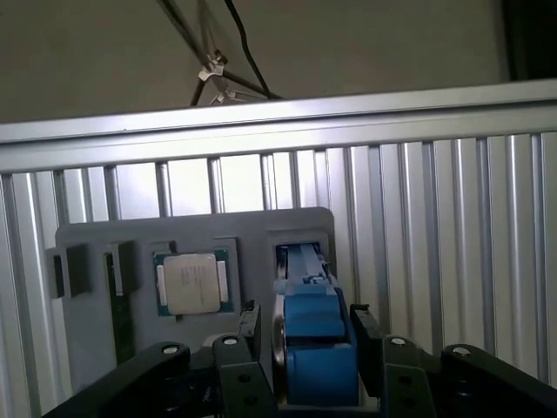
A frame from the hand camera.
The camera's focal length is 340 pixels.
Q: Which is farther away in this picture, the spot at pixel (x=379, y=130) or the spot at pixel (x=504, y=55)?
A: spot at pixel (x=504, y=55)
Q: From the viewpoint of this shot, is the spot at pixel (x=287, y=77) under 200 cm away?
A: Yep
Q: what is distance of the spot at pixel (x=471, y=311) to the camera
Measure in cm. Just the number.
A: 25.7
